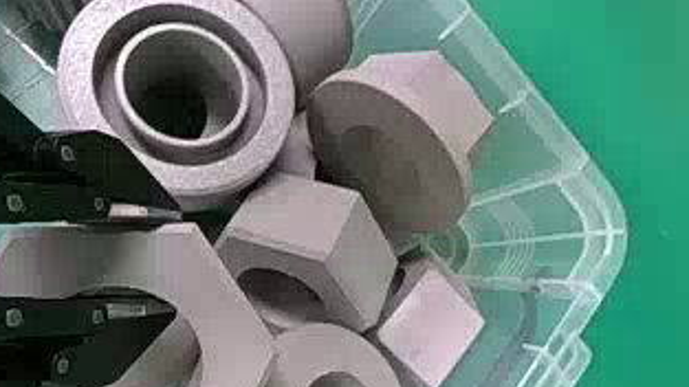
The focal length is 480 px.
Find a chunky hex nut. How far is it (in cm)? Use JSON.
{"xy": [304, 247], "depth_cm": 21.4}
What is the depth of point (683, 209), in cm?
46.9
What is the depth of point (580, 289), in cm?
24.5
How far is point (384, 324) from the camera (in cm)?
25.6
